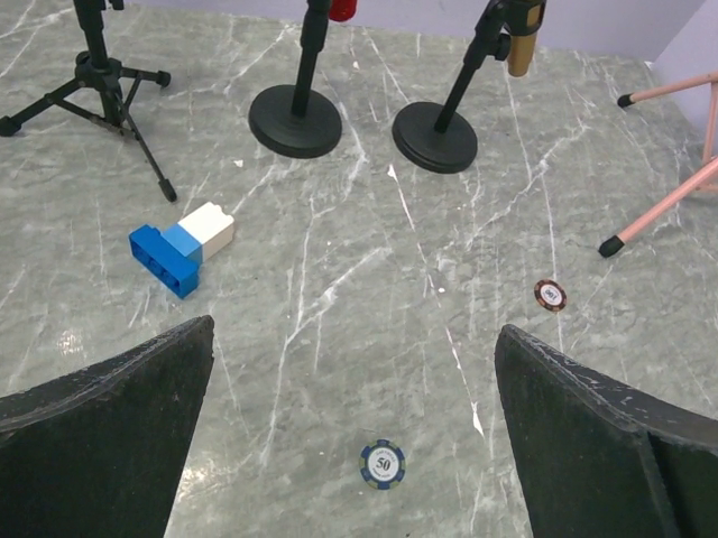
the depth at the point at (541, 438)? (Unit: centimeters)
10.6 cm.

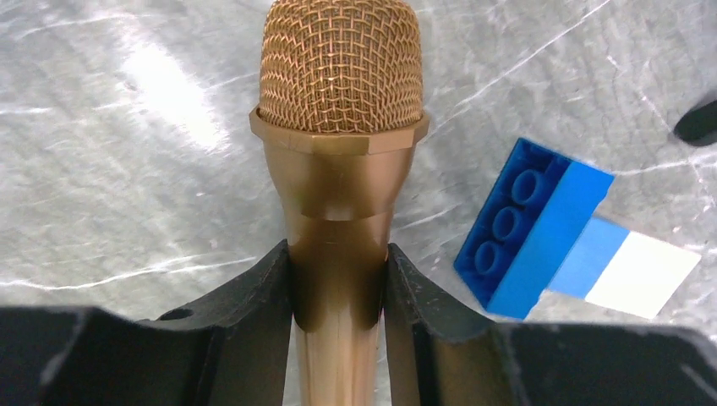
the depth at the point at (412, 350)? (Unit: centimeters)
7.3 cm.

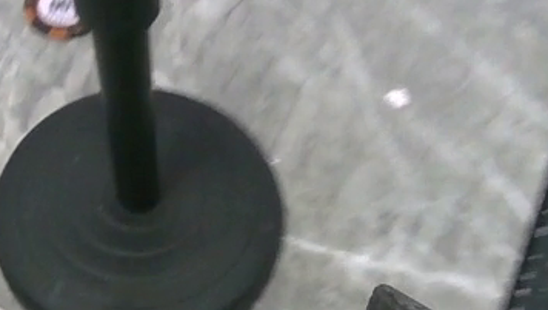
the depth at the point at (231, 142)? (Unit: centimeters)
28.0 cm.

